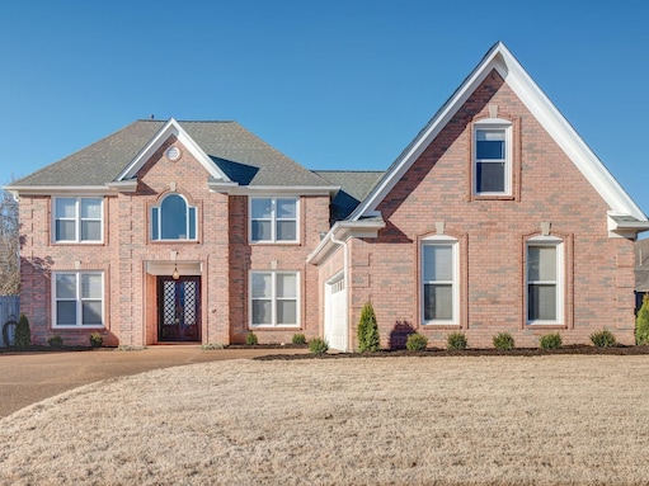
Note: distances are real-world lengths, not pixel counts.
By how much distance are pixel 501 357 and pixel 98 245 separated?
13452 millimetres

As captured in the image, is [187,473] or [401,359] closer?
[187,473]

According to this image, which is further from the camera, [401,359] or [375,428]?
[401,359]

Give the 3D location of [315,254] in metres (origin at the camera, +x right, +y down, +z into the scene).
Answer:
(-0.26, 0.33, 19.04)

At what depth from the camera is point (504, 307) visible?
14508 millimetres

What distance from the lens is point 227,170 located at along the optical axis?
69.7ft

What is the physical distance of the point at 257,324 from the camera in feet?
69.5

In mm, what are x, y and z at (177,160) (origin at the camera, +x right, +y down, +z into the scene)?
(-4611, -2583, 20279)

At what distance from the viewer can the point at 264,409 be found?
783 centimetres

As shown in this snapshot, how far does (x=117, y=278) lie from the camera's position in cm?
2066

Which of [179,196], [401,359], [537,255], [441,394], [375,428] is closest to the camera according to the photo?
[375,428]

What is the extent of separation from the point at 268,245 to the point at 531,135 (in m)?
9.45

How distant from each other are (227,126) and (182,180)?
186 inches

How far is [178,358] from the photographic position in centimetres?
1530

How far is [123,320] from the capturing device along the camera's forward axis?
20.3 metres

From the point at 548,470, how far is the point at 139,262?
16.6m

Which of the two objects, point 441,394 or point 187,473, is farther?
point 441,394

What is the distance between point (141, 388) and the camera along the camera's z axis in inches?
379

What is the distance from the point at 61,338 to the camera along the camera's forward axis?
67.3 ft

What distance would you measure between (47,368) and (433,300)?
838cm

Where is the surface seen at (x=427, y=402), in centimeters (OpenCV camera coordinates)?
(129, 200, 826)

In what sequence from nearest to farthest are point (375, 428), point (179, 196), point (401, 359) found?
point (375, 428), point (401, 359), point (179, 196)

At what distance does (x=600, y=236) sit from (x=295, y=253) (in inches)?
379
